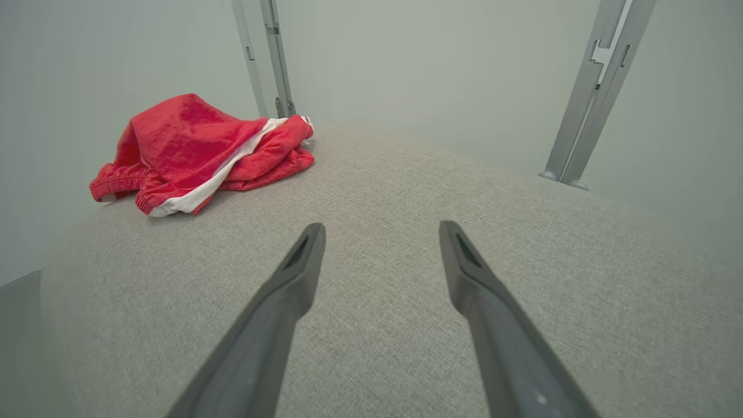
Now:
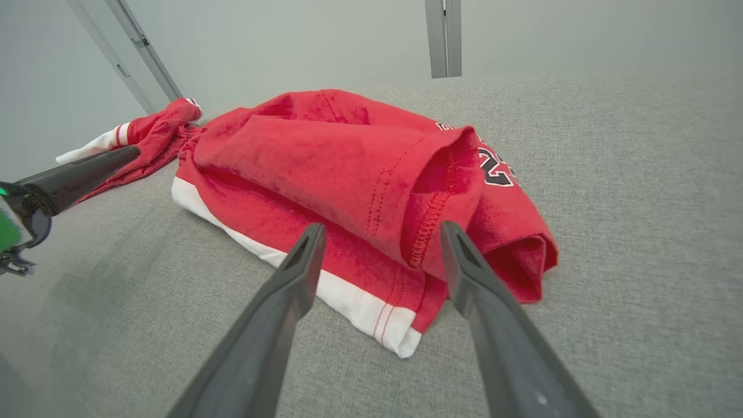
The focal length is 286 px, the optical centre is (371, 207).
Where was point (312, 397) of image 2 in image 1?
out of view
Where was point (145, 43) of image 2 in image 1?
[275, 31]
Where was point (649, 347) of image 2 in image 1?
out of view
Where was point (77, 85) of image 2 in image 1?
[206, 55]
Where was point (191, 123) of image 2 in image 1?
[302, 144]
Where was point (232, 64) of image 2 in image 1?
[346, 77]
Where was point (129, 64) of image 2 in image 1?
[256, 48]
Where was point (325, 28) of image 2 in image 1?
[453, 76]
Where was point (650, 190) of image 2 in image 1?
out of view
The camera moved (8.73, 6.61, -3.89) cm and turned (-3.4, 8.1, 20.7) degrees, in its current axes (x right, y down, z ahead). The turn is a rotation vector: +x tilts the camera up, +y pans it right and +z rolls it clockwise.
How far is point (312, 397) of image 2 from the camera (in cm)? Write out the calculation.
Match in image 1: out of view, so can't triangulate
Depth by eye ≈ 14.1 cm
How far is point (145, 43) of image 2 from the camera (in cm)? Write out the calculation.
Match in image 1: (275, 31)
Lens distortion: too large to triangulate
Depth by eye ≈ 97.2 cm
